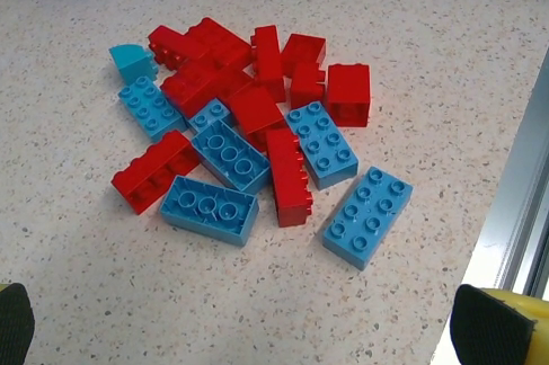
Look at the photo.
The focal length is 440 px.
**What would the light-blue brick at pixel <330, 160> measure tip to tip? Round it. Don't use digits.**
Six centimetres

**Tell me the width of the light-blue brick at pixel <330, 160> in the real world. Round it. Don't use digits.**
Three centimetres

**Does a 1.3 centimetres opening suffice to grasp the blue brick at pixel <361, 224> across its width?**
No

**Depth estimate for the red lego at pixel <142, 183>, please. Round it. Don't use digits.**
Thirty-two centimetres

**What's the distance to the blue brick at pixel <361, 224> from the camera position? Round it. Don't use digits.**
Twenty-nine centimetres

